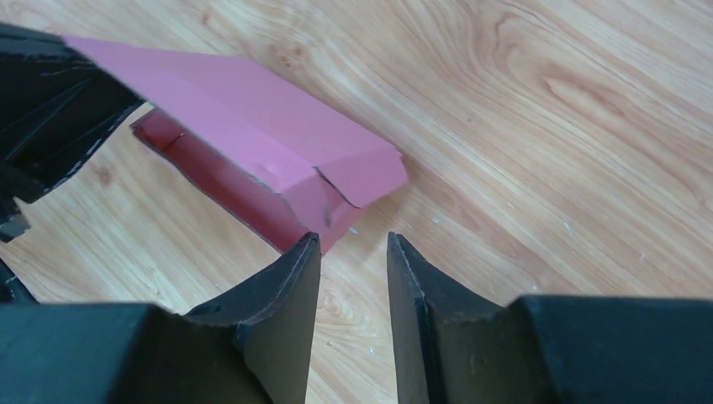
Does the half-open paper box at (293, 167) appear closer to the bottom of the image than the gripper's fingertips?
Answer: no
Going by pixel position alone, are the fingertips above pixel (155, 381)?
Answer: yes
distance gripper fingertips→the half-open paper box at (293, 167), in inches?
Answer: 1.6
